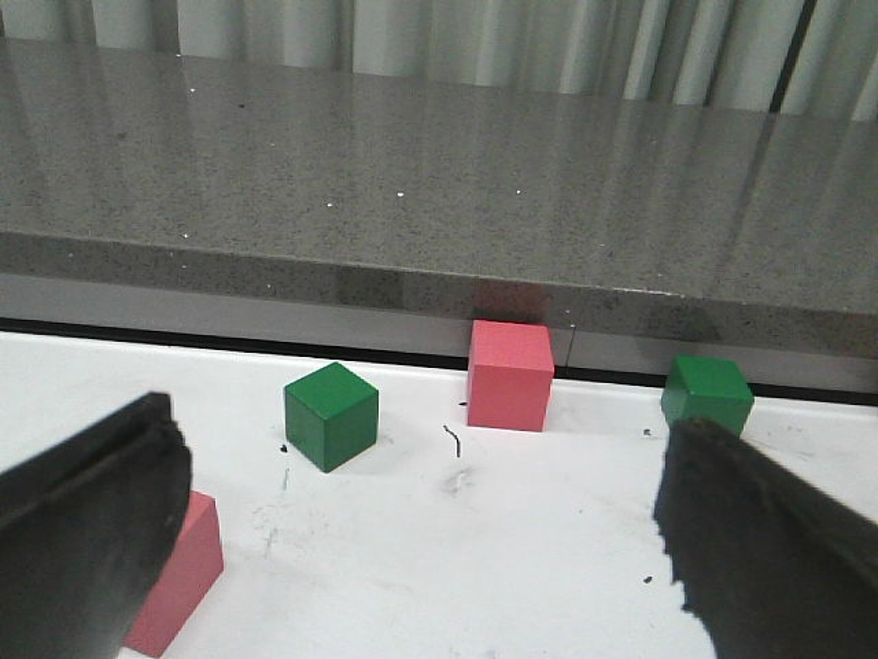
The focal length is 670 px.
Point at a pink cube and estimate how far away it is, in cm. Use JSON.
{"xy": [511, 353], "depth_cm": 50.2}
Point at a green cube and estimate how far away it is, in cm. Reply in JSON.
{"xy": [331, 405], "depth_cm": 45.4}
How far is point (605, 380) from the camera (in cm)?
58.3
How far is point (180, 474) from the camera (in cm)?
9.8
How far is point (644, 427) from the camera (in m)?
0.536
